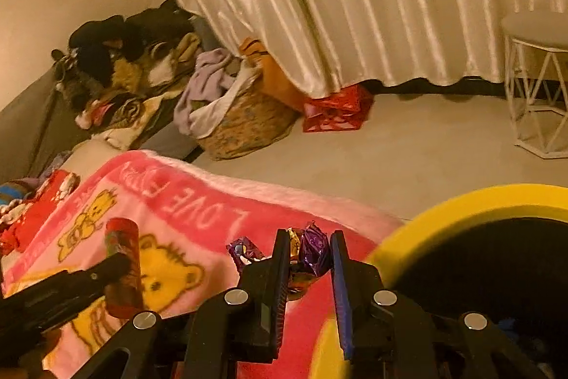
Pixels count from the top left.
- will need to grip the red bag at (345, 109), how wide is it
Options: 0.37 meters | 0.19 meters | 0.72 meters
- 0.19 meters
- How long is the red bag at (345, 109) at its longest point?
Options: 0.99 meters | 0.58 meters | 0.20 meters | 0.34 meters
- 0.34 meters
